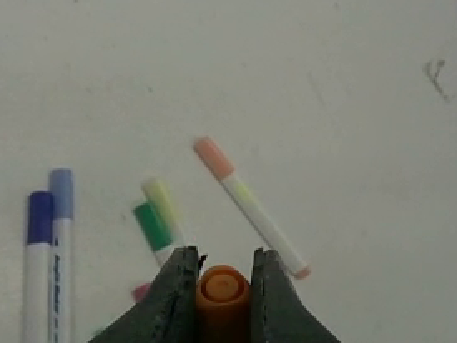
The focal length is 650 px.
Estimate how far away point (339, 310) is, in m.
0.48
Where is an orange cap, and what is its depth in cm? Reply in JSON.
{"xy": [223, 290], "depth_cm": 12.6}
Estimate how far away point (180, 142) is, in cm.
44.2
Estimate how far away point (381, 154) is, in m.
0.57
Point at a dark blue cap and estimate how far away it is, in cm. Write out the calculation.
Location: (39, 218)
Edges: (39, 242), (42, 192)
Size in pixels = sqrt((42 - 39)^2 + (242 - 192)^2) = 50 px
Actual size ≈ 2.8 cm
Distance from the camera = focal length * actual size / size in pixels = 650 * 2.8 / 50 = 36.4 cm
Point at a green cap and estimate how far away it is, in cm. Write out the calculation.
Location: (150, 222)
Edges: (141, 204), (163, 247)
Size in pixels = sqrt((163 - 141)^2 + (247 - 204)^2) = 48 px
Actual size ≈ 3.0 cm
Distance from the camera = focal length * actual size / size in pixels = 650 * 3.0 / 48 = 40.6 cm
